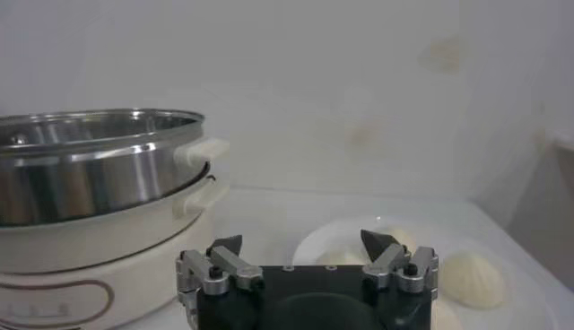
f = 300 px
Seen from the camera, of the surface at (73, 189) and the surface at (323, 68) the further one is the surface at (323, 68).
Comparing the surface at (233, 81) and the surface at (24, 297), the more distant object is the surface at (233, 81).
The camera is separated from the surface at (324, 130) by 67.9 cm.
In camera coordinates, the surface at (299, 108) has a depth of 67.4 cm.
